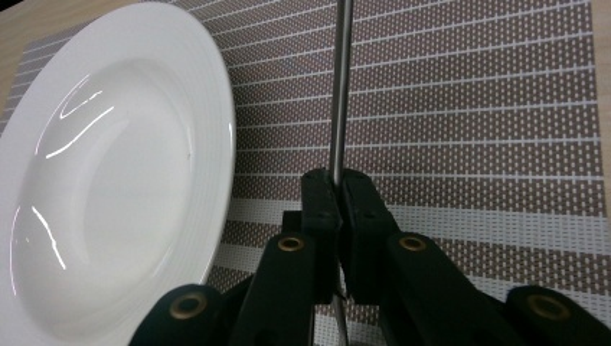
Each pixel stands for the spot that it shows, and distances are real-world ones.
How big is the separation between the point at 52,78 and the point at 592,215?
0.950 ft

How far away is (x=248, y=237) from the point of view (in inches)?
5.85

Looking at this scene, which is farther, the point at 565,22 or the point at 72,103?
the point at 72,103

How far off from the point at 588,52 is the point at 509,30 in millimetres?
26

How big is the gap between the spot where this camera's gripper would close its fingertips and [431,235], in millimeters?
41

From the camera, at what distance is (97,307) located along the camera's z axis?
164 mm

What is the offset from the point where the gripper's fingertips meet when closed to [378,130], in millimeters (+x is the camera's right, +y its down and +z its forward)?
(22, -24, 20)

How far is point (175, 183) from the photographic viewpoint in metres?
0.167

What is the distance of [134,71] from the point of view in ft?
0.606

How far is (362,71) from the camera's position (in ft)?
0.468

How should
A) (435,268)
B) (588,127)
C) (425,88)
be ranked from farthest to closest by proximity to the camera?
(425,88), (588,127), (435,268)

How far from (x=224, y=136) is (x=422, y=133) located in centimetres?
7.8

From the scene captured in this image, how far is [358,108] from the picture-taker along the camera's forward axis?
139 mm

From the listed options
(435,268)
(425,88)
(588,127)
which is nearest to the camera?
(435,268)

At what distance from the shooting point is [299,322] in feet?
0.161

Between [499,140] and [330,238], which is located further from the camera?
[499,140]

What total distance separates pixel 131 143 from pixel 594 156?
220 mm

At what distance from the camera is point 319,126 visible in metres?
0.146

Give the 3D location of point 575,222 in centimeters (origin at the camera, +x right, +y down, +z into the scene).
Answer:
(8.4, 1.6, 9.7)

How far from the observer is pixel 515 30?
0.118 metres

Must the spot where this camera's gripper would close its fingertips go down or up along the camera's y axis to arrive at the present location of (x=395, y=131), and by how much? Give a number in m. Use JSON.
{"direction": "up", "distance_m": 0.023}

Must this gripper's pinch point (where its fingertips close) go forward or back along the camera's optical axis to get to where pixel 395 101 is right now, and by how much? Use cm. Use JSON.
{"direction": "forward", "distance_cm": 2.0}

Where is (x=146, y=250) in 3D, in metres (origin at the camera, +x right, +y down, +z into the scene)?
(-0.084, 0.041, 0.166)

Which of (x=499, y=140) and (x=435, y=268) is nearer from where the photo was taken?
(x=435, y=268)

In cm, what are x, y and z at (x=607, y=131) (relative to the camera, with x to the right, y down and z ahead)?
(9.6, -1.3, 9.9)

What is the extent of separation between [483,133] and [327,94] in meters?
0.068

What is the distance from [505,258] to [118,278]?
0.183 metres
